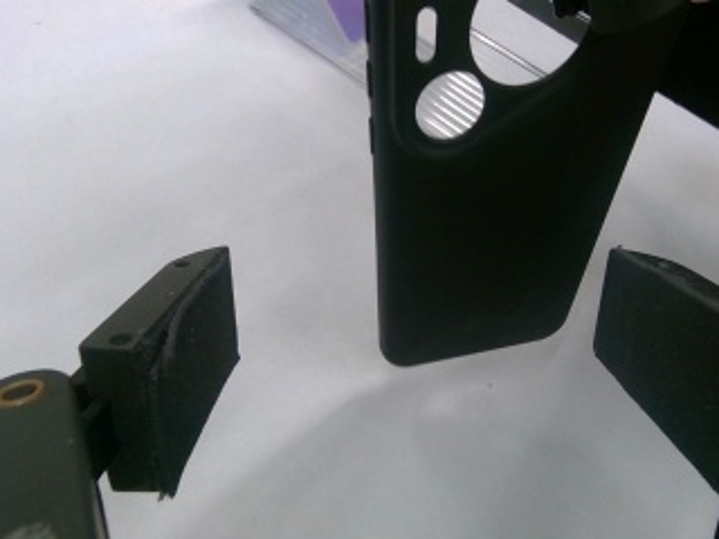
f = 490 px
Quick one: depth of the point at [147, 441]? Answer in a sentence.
The camera is separated from the point at [147, 441] by 6.8 cm.

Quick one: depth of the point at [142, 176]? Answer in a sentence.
The camera is separated from the point at [142, 176] by 24.5 cm.

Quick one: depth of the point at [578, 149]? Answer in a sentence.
The camera is separated from the point at [578, 149] by 13.2 cm.

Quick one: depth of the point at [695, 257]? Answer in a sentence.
The camera is separated from the point at [695, 257] by 31.1 cm.

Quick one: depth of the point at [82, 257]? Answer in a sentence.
The camera is separated from the point at [82, 257] by 21.3 cm.

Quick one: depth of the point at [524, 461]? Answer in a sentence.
The camera is separated from the point at [524, 461] by 20.8 cm.

